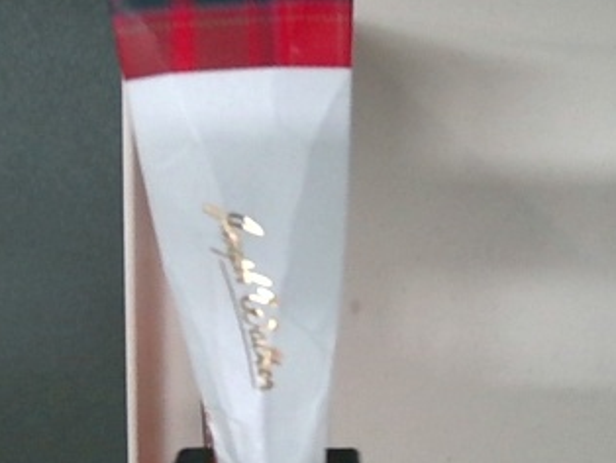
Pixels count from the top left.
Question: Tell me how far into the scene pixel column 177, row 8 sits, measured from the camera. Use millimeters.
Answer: 123 mm

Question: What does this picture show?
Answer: A close view of a white wrapper or packet with gold script and a red plaid band at the top, lying on a pale surface beside a dark area, with two dark gripper tips at the bottom edge.

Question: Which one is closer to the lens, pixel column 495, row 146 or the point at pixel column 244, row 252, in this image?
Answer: the point at pixel column 244, row 252

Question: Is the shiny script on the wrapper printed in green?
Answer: No, the shiny script is gold.

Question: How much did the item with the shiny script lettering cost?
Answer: Can't tell from the photo.

